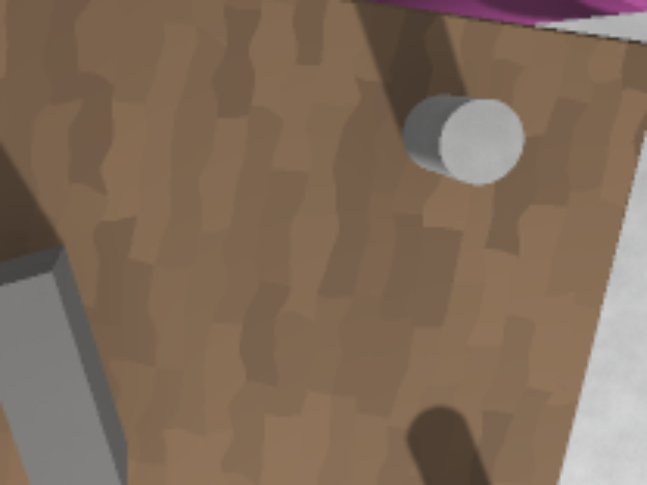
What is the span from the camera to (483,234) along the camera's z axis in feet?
1.564

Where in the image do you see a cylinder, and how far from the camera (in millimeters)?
(465,138), 403 millimeters

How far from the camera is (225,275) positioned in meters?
0.450

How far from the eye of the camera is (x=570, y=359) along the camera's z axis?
0.504 metres

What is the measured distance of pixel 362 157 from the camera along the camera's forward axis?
453 mm

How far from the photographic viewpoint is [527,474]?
515 millimetres

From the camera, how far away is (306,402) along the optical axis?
0.476 metres

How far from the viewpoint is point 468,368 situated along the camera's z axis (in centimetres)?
49.2

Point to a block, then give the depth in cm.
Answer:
(51, 383), 37.9 cm

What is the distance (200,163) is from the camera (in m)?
0.434
